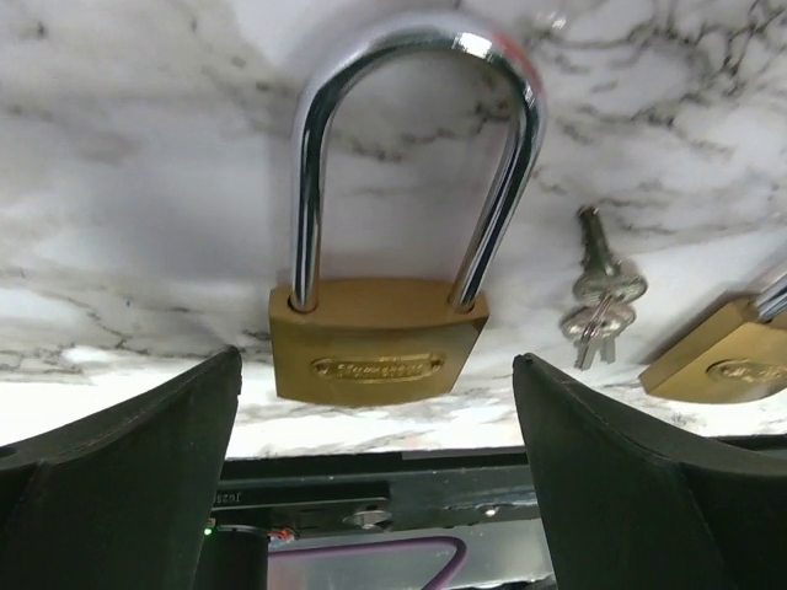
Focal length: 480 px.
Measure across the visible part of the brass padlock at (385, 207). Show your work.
Actual size ≈ 4.7 cm
Opposite edges: (294, 194), (506, 225)
Apparent size = sqrt((506 - 294)^2 + (225 - 194)^2) = 214 px
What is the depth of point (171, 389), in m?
0.111
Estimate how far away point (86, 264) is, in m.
0.112
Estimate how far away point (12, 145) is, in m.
0.086
